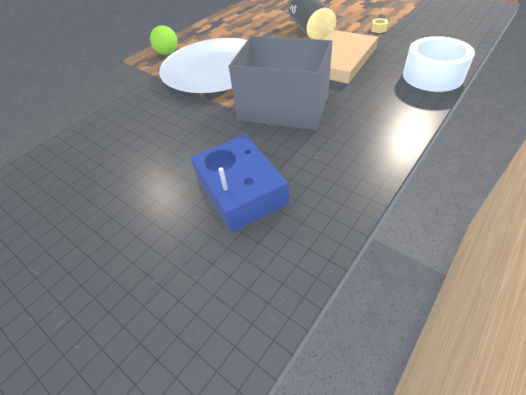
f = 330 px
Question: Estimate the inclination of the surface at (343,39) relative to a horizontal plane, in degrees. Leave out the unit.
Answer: 0

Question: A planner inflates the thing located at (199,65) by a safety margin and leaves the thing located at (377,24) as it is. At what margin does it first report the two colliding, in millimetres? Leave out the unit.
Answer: 244

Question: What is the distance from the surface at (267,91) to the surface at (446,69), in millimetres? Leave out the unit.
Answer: 293

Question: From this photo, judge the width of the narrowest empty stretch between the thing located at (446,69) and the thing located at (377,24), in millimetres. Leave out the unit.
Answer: 143

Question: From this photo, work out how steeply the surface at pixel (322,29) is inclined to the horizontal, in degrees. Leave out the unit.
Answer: 90

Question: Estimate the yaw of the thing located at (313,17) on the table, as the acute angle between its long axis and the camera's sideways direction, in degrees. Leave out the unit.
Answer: 74

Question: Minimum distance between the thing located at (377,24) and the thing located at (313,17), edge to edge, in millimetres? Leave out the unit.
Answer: 85

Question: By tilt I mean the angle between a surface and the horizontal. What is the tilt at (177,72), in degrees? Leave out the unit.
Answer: 13

